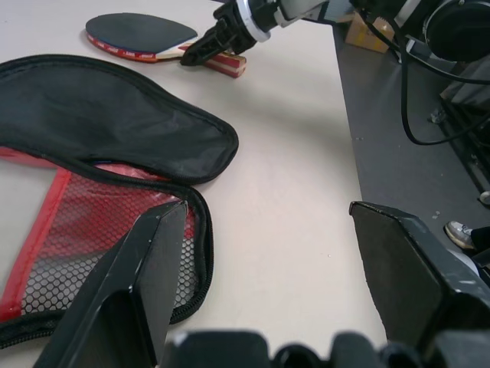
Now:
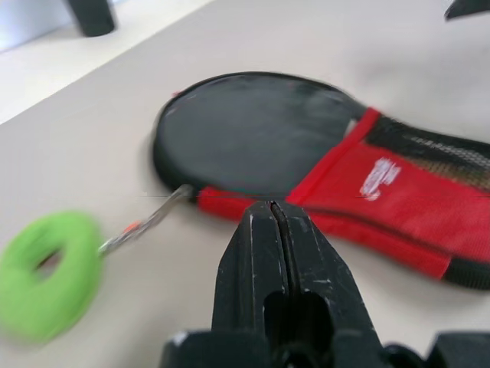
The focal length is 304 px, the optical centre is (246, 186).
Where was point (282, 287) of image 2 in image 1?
on the gripper
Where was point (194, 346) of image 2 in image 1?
on the gripper
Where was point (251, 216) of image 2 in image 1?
on the gripper
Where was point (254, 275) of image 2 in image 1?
on the gripper
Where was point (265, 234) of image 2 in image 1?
on the gripper
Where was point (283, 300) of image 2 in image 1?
on the gripper
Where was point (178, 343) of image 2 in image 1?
on the gripper
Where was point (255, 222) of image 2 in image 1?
on the gripper
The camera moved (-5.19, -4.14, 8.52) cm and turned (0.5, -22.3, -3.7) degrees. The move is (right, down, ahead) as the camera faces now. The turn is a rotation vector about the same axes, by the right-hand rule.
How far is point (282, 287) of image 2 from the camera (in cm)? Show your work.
In image 1: it moves with the camera, so can't triangulate
Depth by eye ≈ 6.0 cm
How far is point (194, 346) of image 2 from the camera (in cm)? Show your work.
In image 1: it moves with the camera, so can't triangulate
Depth by eye ≈ 4.9 cm
